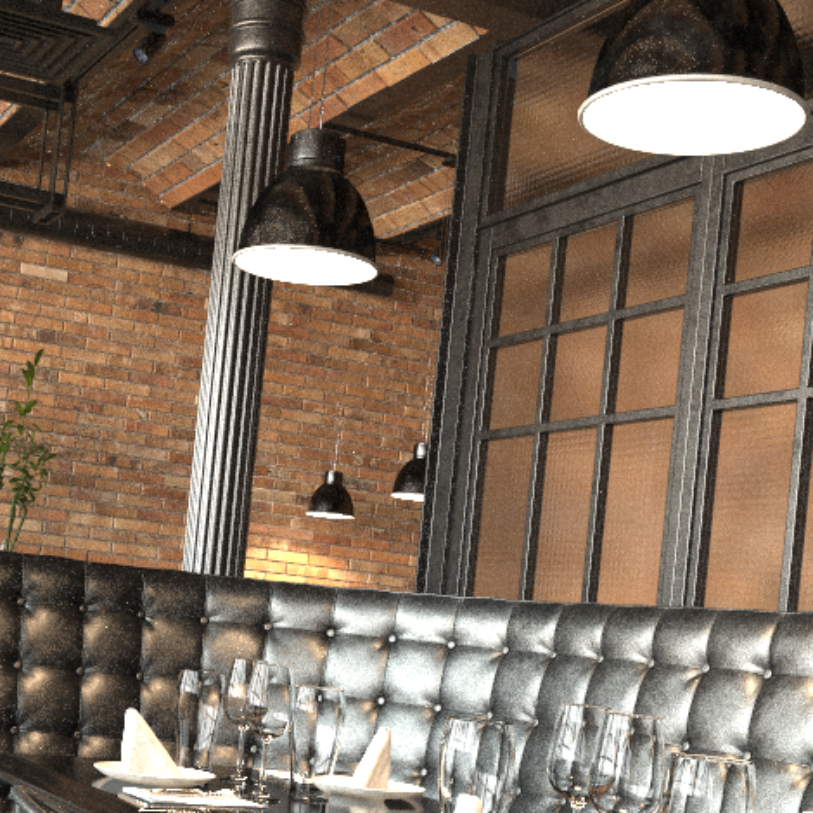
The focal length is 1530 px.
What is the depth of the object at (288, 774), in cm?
327.9
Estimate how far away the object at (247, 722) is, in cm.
304.8
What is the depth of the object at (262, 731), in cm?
276.9
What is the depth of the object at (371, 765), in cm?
307.5
